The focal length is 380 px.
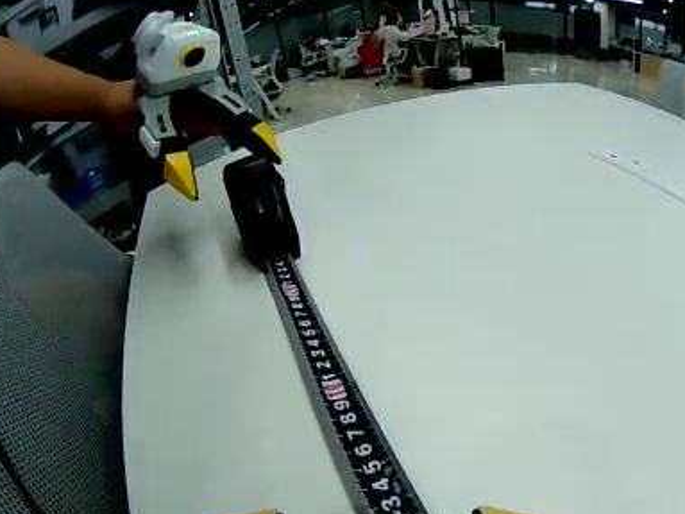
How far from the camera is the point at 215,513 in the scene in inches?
5.93

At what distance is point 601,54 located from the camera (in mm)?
4642

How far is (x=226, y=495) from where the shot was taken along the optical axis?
0.158 m

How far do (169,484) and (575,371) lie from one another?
0.239 meters

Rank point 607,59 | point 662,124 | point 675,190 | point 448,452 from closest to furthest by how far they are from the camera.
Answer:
point 448,452 < point 675,190 < point 662,124 < point 607,59

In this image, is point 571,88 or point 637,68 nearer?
point 571,88

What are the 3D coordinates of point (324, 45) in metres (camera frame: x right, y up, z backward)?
(-0.362, 3.443, -5.435)

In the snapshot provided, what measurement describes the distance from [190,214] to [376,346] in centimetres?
35.1

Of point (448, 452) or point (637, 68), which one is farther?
point (637, 68)

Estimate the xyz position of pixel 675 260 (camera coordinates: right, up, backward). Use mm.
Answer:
(277, 15, -229)

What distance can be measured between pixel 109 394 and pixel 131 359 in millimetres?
36

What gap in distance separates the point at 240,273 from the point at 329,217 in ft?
0.335

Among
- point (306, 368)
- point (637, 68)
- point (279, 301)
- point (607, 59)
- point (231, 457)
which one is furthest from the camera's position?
point (607, 59)

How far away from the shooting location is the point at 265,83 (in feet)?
15.597

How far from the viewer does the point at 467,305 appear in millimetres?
234

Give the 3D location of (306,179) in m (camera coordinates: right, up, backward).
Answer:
(-0.045, 0.097, -0.465)

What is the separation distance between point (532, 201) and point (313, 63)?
6.303 m

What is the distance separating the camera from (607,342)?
184 mm

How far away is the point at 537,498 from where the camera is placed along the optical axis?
12.5cm

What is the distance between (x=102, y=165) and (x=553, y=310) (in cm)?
137.3

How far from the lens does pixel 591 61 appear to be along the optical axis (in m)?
4.741

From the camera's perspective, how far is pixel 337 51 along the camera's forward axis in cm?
527.7

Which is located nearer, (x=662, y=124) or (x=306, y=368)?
(x=306, y=368)
